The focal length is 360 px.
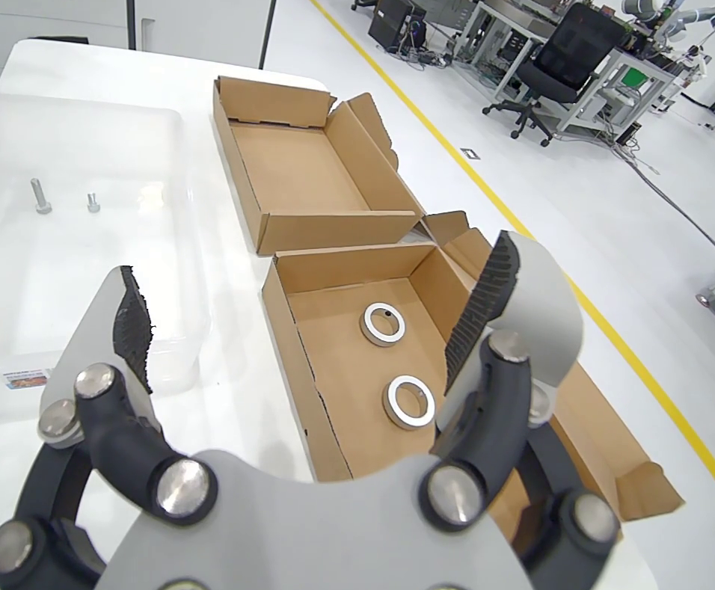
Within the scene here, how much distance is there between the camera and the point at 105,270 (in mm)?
337

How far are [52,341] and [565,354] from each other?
0.368 meters

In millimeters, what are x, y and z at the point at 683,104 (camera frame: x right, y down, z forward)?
(5062, -2899, 5328)

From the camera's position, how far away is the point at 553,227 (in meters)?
2.315

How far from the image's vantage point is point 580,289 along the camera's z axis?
2025 mm

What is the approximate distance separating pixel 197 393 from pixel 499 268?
29.3 centimetres

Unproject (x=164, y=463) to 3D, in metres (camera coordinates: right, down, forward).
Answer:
(-0.035, 0.030, 0.065)

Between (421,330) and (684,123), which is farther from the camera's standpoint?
(684,123)

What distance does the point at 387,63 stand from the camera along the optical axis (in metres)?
3.074

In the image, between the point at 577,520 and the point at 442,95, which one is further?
the point at 442,95

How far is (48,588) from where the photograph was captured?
0.182ft

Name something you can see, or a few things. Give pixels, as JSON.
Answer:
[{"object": "clear tray", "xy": [195, 224]}]

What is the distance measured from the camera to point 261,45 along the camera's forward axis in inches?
37.95

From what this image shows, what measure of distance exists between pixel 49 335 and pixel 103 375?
0.297m

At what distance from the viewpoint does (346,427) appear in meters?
0.348

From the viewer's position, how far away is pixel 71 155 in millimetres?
369

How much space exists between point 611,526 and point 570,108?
4.064 metres

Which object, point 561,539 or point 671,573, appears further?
point 671,573
